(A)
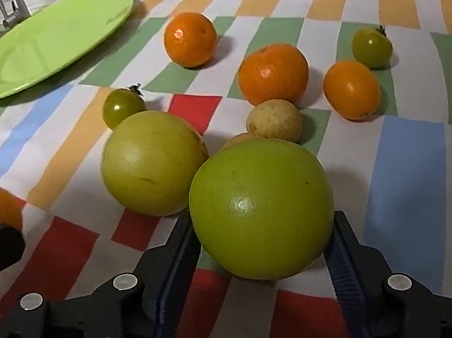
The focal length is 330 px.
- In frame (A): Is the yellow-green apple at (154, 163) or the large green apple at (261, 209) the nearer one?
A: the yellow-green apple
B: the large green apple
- B
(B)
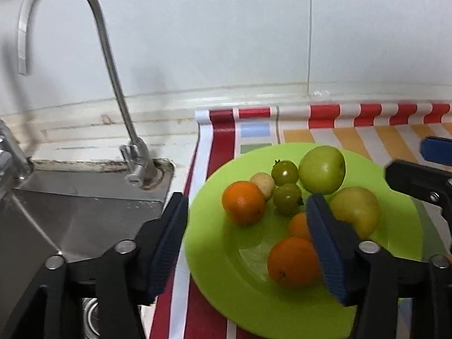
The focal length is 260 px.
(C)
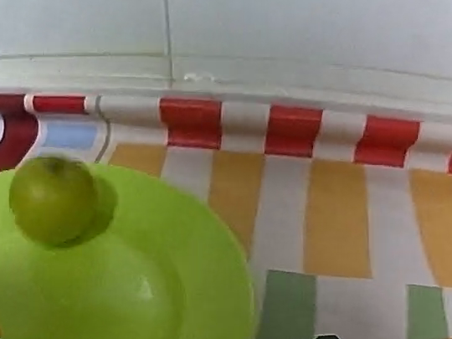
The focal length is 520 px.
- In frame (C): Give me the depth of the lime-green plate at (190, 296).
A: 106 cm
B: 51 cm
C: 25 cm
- C
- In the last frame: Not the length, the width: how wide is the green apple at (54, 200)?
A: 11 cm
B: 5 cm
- B
